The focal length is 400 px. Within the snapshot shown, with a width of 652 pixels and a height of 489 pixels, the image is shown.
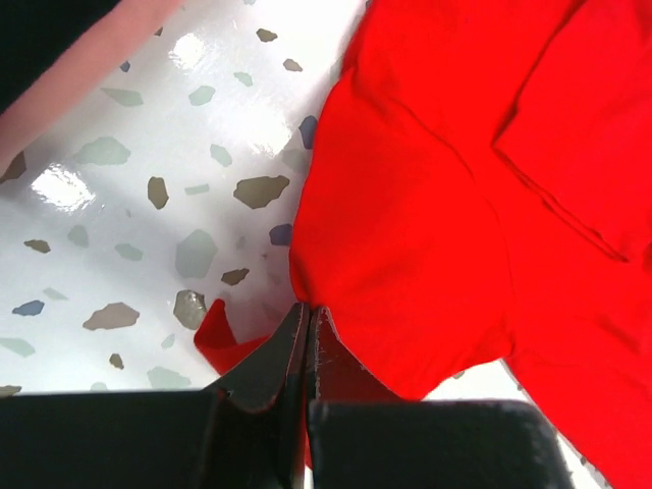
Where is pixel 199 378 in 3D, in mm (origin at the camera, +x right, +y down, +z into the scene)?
(-68, 66, 201)

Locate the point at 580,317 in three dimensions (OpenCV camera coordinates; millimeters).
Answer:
(172, 48, 274)

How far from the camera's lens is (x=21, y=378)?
0.172 metres

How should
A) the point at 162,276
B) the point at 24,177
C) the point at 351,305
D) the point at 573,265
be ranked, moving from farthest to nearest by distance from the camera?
the point at 573,265 → the point at 351,305 → the point at 162,276 → the point at 24,177

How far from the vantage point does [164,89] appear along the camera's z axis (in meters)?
0.163

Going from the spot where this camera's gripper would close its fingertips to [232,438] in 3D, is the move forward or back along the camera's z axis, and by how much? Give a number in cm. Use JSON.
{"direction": "back", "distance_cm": 10.7}

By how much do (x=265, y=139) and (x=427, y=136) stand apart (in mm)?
82

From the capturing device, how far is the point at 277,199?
0.631 feet

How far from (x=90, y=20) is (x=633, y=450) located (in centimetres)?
44.6

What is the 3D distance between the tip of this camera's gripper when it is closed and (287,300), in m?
0.062

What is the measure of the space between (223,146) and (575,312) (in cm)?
25.2

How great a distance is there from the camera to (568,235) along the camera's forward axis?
0.256 meters

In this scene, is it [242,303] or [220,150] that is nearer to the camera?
[220,150]

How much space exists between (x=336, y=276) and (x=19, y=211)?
0.443 ft

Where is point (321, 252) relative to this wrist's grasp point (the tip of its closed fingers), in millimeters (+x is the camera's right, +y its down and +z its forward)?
(3, -22, 42)

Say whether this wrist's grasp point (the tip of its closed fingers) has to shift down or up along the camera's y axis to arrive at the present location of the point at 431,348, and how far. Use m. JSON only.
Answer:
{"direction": "down", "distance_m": 0.035}

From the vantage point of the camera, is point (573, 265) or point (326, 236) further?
point (573, 265)

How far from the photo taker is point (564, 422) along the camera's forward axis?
301 millimetres

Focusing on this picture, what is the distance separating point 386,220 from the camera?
20.0cm

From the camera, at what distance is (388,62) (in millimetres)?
187

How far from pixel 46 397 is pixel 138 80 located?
159mm

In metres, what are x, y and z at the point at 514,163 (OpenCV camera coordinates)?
(0.105, -0.049, 0.228)

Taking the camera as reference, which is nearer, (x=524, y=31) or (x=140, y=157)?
(x=140, y=157)

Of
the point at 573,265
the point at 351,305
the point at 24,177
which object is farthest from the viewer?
the point at 573,265

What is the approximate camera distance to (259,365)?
0.089m

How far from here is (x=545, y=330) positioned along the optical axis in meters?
0.267

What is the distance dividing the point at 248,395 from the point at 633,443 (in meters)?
0.388
